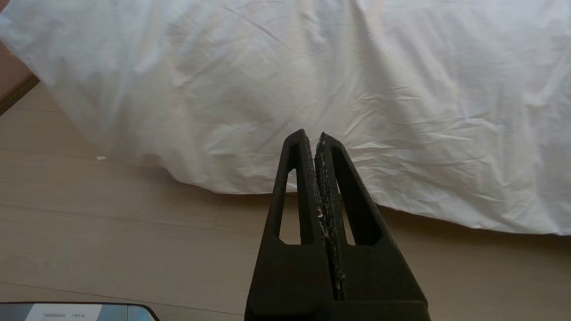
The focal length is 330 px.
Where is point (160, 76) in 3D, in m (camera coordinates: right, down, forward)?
(-0.212, -0.142, 0.567)

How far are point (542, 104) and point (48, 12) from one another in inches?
31.52

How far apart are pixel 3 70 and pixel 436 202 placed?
56.87 inches

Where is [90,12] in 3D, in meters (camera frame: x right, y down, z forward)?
(-0.321, -0.244, 0.551)

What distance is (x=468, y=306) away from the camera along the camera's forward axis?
71.6 centimetres

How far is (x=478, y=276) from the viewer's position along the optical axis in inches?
29.89

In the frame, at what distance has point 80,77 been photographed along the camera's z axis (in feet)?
1.98

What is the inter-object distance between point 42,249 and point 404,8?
94.5cm

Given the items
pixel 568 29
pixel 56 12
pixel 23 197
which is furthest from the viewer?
pixel 23 197

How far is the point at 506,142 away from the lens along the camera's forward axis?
49.7 centimetres

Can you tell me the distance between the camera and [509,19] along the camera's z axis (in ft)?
1.49

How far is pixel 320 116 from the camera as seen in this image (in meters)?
0.55

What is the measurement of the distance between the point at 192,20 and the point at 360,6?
0.26 metres

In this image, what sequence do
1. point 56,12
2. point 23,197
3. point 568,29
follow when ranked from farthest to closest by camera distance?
point 23,197, point 56,12, point 568,29

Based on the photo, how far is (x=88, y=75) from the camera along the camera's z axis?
59.8cm

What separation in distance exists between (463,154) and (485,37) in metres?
0.17

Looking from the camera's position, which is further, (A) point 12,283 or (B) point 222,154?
(A) point 12,283

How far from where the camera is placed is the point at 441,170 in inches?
21.24

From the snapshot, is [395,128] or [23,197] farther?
[23,197]

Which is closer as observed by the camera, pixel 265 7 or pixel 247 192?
pixel 265 7

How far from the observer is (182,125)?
0.61 meters

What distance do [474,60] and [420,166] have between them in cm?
18.2

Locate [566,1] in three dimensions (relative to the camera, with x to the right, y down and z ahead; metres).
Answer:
(0.392, -0.222, 0.454)
